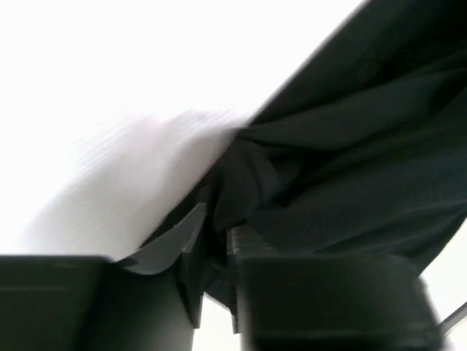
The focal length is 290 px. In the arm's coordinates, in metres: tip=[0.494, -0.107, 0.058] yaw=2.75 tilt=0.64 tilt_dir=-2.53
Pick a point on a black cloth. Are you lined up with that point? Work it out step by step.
Black cloth: pixel (351, 164)
Spot straight below the gripper: (194, 180)
Gap right in the picture ≈ 0.105 m
Gap up in the picture ≈ 0.008 m
Picture right, in the arm's axes = (cos(yaw), sin(yaw)) = (cos(2.75), sin(2.75)) = (-0.924, 0.382)
Picture up, in the arm's axes = (-sin(yaw), cos(yaw)) = (-0.382, -0.924)
Move = gap right × picture right + gap up × picture up = 0.105 × (-0.924, 0.382) + 0.008 × (-0.382, -0.924) = (-0.100, 0.033) m
Target = tip + move = (0.494, -0.107) + (-0.100, 0.033) = (0.394, -0.074) m
Length of the move = √((-0.100)² + 0.033²) = 0.105 m
Lined up (within 0.02 m)? 0.105 ≥ 0.02, so no
